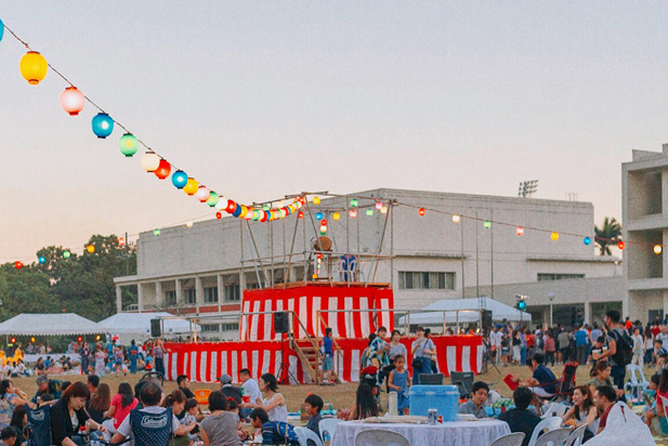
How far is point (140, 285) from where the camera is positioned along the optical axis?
2578 inches

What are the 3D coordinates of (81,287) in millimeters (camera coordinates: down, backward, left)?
(5078, -72785, 19890)

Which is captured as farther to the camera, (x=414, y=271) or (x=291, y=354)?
(x=414, y=271)

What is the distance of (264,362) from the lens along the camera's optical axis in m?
24.2

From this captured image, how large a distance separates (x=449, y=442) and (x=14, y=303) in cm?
5899

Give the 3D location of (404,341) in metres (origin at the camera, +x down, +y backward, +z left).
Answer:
(2.93, -23.12, -1.73)

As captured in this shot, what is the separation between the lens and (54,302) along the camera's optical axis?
222 feet

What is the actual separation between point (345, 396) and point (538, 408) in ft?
28.8

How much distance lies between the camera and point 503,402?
12188 millimetres

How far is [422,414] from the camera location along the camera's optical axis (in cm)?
950

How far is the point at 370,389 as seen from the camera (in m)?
10.2

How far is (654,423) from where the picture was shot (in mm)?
13056

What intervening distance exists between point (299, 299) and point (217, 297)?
34.7 metres

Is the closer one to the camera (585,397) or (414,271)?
(585,397)

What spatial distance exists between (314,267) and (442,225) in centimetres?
2764

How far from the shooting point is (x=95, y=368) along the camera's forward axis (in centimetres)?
3731

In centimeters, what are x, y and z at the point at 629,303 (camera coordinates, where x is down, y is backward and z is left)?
(361, -4217, -1309)

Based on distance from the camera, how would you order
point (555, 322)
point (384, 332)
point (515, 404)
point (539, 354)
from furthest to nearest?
1. point (555, 322)
2. point (384, 332)
3. point (539, 354)
4. point (515, 404)

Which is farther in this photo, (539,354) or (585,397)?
(539,354)

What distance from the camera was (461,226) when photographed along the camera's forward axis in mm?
52264

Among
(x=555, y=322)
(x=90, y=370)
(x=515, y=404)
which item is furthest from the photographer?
(x=555, y=322)

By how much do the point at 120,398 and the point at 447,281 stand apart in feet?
140

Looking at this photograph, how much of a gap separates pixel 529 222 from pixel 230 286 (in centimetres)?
1834
